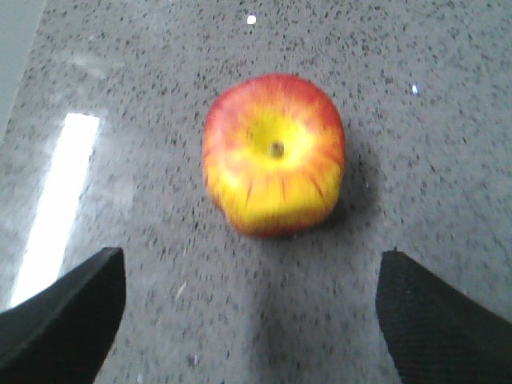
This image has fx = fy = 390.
Query: Hey, how wide's the apple? I need it in cm. Reply in plain English.
Result: Probably around 6cm.
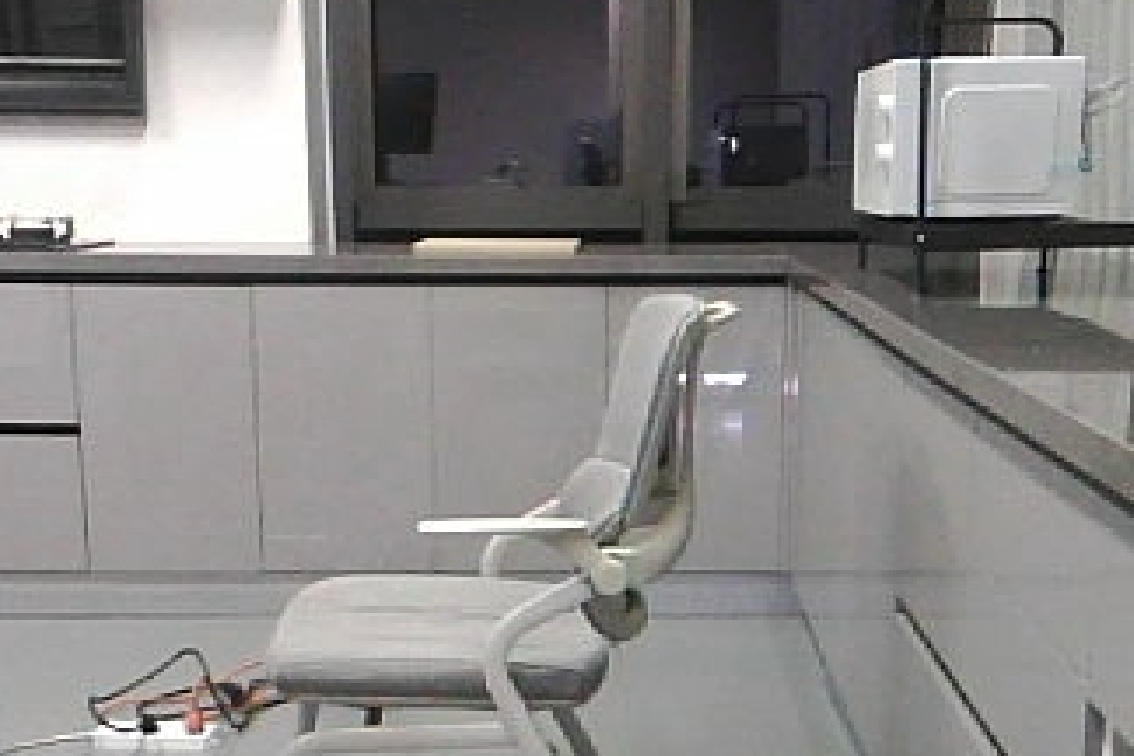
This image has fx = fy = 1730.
Query: Hey, how wide's the white microwave? I need it in cm. Reply in plain English.
Result: Probably around 24cm.
